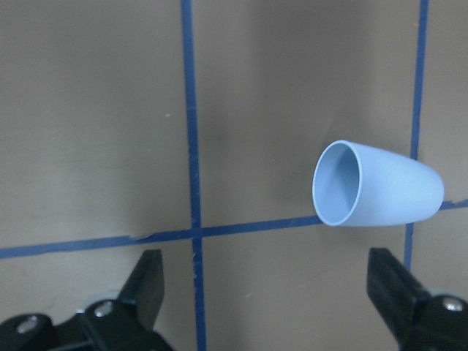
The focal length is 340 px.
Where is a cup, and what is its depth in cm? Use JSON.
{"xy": [366, 186], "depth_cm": 28.0}
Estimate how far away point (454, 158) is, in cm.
38.6
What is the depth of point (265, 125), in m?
0.338
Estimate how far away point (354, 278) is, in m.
0.386
